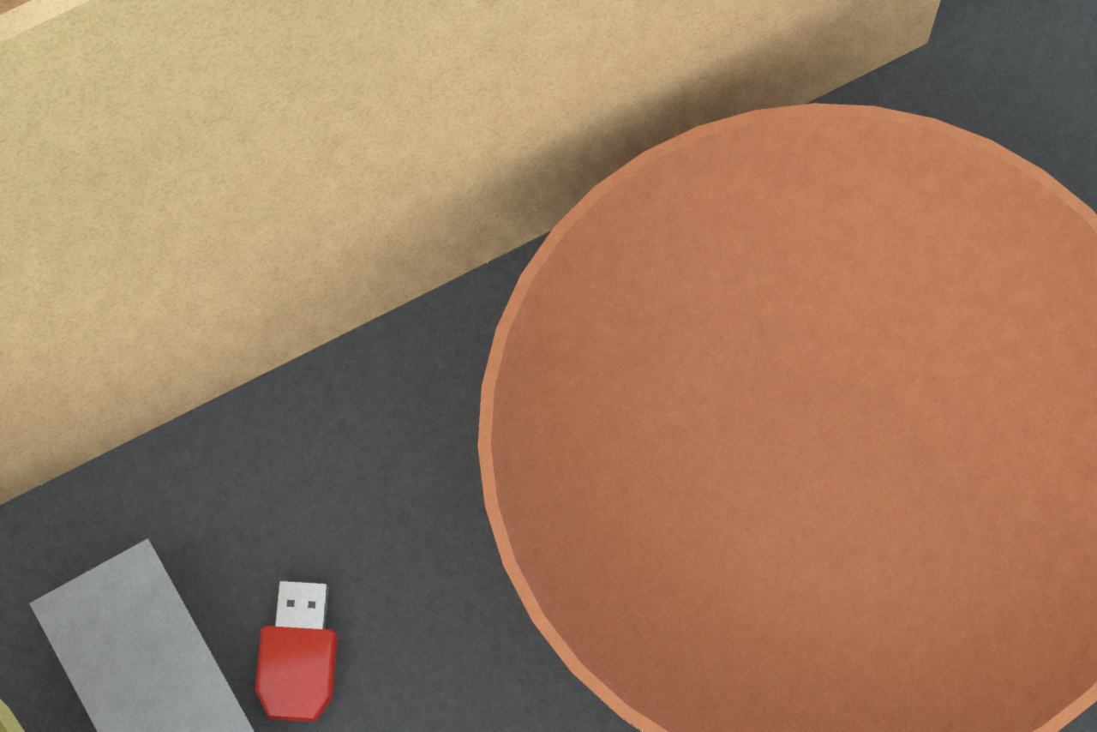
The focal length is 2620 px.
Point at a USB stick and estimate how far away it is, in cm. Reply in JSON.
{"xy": [297, 655], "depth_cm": 64.3}
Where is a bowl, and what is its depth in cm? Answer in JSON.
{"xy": [808, 432], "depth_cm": 66.5}
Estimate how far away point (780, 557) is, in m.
0.655
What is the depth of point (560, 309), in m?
0.640
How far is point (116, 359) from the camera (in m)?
0.618
